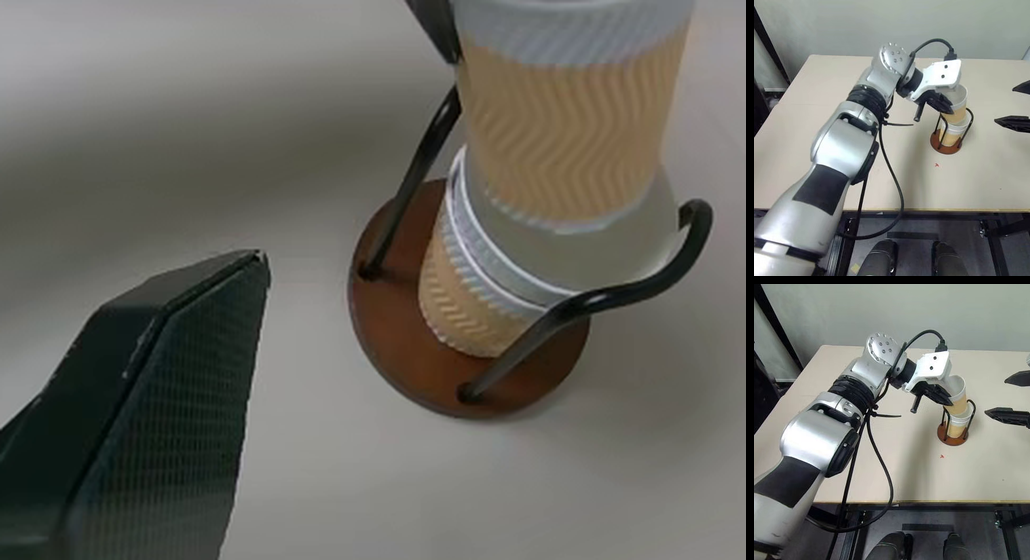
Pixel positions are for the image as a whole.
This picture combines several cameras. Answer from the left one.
Q1. Is the nested cups located at x=485, y=273 or the spot at pixel x=537, y=85 the nearer one?
A1. The spot at pixel x=537, y=85.

Q2. I'm trying to tell which is farther from the camera, the spot at pixel x=660, y=264 or the spot at pixel x=199, y=442.
A2. The spot at pixel x=660, y=264.

Q3. Does the camera see the spot at pixel x=592, y=74 from a shorter distance than the spot at pixel x=542, y=259? (yes/no)
A3. Yes.

Q4. Give me the depth of the top paper cup located at x=580, y=28. Measure in cm.
A4. 17.3 centimeters.

Q5. quick q: the spot at pixel x=637, y=128 under 40 centimeters from the cam? (yes/no)
A5. Yes.

Q6. How far is the spot at pixel x=212, y=552 from me, looking through this camera, in cm?
A6. 9.0 centimeters.

